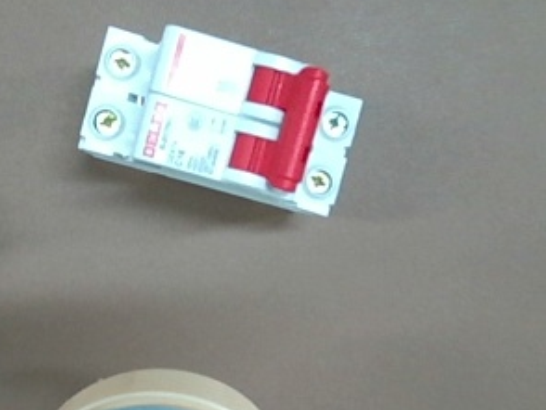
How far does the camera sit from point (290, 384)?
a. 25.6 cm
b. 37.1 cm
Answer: a
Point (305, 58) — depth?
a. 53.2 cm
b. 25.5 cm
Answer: b
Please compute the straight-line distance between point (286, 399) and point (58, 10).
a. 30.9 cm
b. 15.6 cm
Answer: b
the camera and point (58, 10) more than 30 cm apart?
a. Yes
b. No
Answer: b
